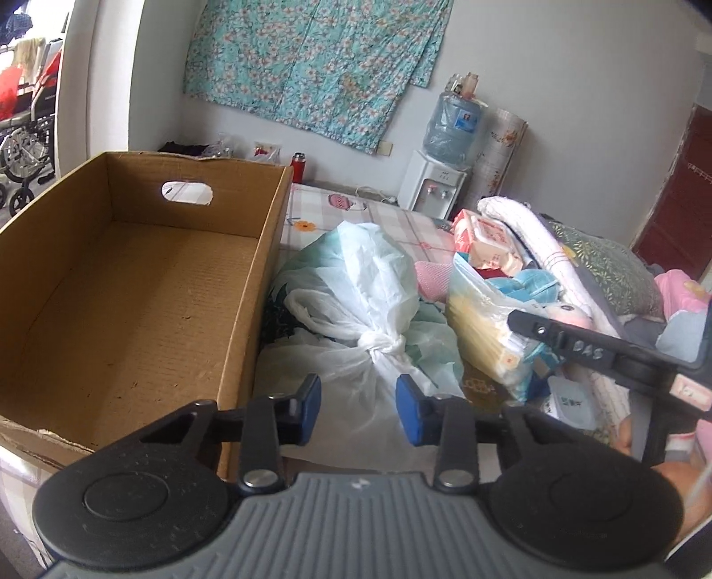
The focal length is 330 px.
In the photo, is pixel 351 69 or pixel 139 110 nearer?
pixel 139 110

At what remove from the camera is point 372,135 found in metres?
1.71

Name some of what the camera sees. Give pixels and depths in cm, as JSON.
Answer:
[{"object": "plain brown cardboard box", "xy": [134, 285], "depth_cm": 32.5}, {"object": "turquoise floral cloth", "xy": [311, 58], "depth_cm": 141.0}, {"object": "knotted bag", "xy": [369, 289], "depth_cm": 26.1}]

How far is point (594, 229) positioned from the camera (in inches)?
82.33

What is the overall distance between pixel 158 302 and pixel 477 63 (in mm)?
1958

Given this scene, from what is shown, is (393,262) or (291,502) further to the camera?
(393,262)

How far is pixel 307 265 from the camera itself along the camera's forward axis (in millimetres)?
302

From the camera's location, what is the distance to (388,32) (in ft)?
4.37

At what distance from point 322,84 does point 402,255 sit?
1.69m

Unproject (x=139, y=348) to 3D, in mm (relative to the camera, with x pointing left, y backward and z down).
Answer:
(214, -271, 42)

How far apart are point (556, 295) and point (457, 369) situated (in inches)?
13.22

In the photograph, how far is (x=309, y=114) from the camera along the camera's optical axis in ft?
5.31

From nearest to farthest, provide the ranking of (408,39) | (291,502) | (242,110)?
(291,502), (408,39), (242,110)

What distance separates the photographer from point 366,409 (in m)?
0.22

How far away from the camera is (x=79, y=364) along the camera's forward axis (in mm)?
232

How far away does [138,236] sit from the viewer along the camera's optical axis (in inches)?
15.25

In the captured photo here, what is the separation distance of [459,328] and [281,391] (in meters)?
0.18

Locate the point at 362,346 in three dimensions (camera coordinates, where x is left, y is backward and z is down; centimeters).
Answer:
(-0.3, -24.0, 3.0)
